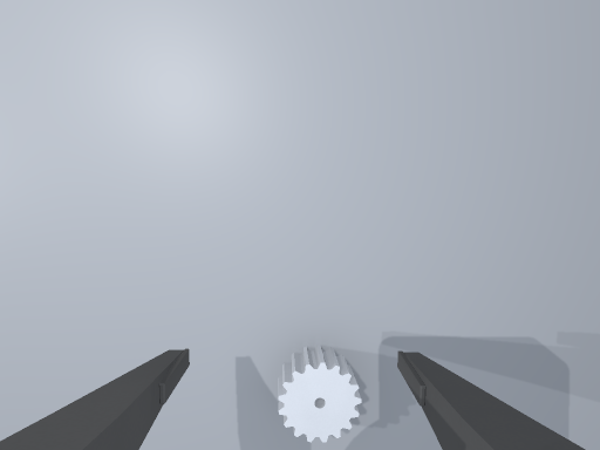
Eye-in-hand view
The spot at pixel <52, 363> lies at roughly 19.3cm from the camera.
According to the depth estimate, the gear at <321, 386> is 17.9cm from the camera.
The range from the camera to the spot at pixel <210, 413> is 19.9cm.
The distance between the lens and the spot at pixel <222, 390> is 19.9cm.
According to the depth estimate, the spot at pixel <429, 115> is 19.2cm from the camera.
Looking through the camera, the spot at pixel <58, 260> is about 18.8cm away.
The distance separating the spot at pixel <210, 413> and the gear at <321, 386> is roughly 7.0cm.
